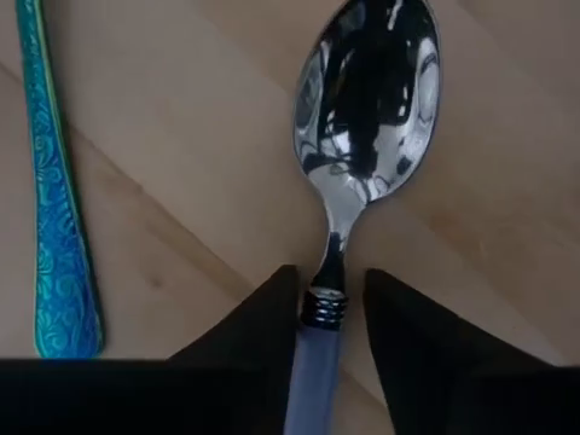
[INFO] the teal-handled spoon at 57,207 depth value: 10.3 cm
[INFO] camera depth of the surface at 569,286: 10.1 cm
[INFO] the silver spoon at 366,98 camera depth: 8.9 cm
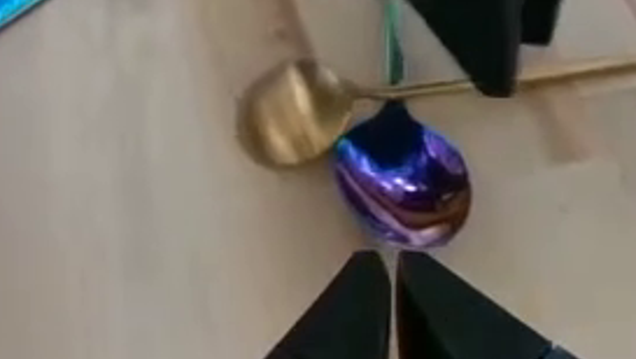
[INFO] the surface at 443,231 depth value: 23.0 cm
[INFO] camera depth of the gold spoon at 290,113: 26.3 cm
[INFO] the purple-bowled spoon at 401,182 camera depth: 22.9 cm
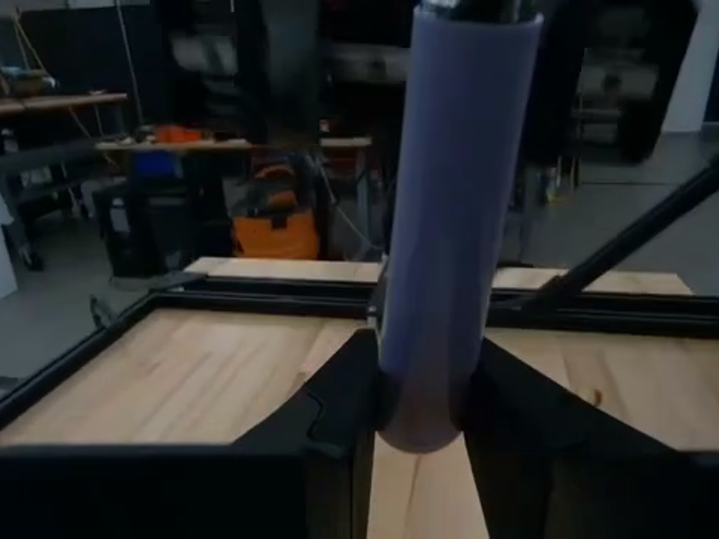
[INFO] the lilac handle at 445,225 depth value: 7.3 cm
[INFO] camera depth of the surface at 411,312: 8.0 cm
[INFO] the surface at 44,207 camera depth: 367.8 cm
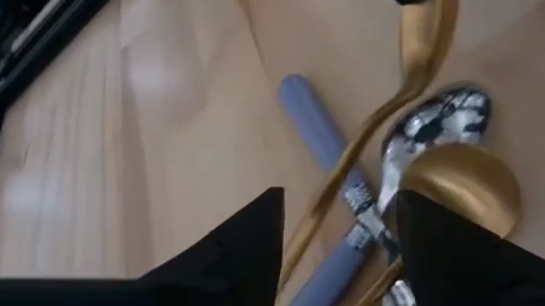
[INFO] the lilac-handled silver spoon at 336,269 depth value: 15.6 cm
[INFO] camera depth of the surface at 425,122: 15.2 cm
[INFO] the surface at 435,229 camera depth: 7.9 cm
